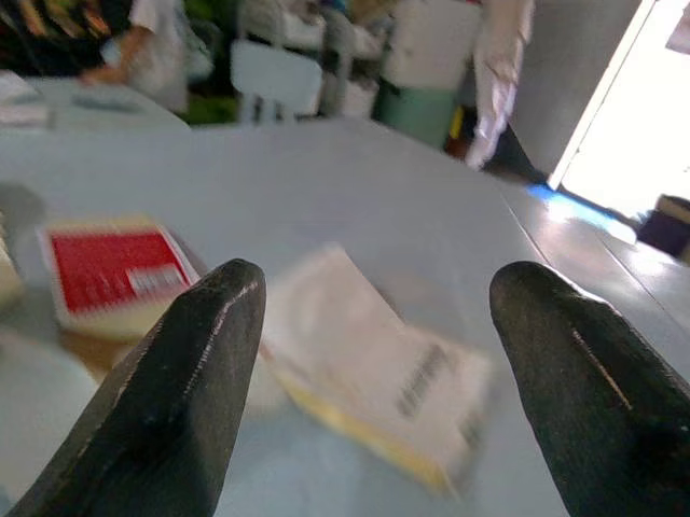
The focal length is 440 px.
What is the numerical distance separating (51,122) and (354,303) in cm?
114.1

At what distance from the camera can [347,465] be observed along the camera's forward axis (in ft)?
0.76

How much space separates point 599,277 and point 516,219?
13.2 centimetres

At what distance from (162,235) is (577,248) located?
0.48m

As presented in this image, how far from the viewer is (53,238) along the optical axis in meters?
0.31

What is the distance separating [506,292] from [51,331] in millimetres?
269

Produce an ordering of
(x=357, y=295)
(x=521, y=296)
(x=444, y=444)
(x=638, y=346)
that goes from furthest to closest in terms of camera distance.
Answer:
(x=357, y=295) > (x=444, y=444) > (x=521, y=296) > (x=638, y=346)

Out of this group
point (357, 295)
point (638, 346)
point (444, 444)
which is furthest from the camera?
point (357, 295)

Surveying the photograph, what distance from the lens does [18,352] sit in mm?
245

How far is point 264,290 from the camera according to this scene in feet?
0.35

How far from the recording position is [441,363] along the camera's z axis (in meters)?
0.30

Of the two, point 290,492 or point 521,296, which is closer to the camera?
point 521,296

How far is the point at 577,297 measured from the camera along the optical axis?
7.9cm

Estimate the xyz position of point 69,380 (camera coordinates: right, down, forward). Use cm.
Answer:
(-14.9, 6.9, 23.6)

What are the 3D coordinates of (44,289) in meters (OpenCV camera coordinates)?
(-0.198, 0.024, 0.288)

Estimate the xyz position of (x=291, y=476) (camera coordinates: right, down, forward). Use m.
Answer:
(-0.026, 0.112, 0.218)

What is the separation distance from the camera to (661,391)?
2.30 inches

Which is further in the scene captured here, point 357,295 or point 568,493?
point 357,295

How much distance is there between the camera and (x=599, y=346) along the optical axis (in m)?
0.07

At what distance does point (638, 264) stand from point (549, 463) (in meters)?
0.57

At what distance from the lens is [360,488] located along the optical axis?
0.727 ft

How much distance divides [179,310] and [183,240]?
316 mm

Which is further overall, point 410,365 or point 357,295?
point 357,295
